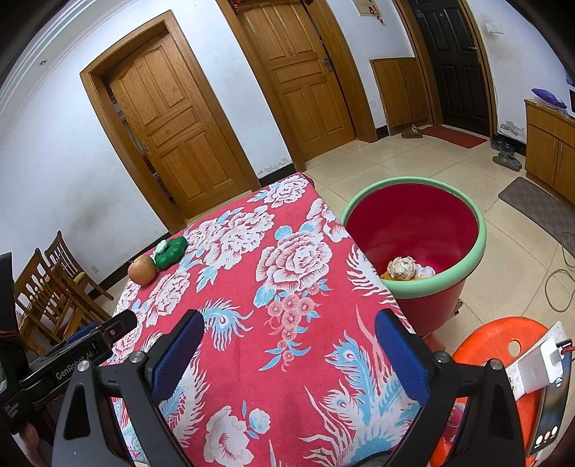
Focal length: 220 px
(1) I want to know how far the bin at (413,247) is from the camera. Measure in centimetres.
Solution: 44.3 cm
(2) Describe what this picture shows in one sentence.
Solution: A black gripper reaches over a table covered with a red floral cloth, with a green-rimmed red bin beside it, in a tiled room with wooden doors and white walls.
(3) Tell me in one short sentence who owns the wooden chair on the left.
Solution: I can't tell from the photo who owns the chair.
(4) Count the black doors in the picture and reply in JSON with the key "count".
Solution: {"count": 1}
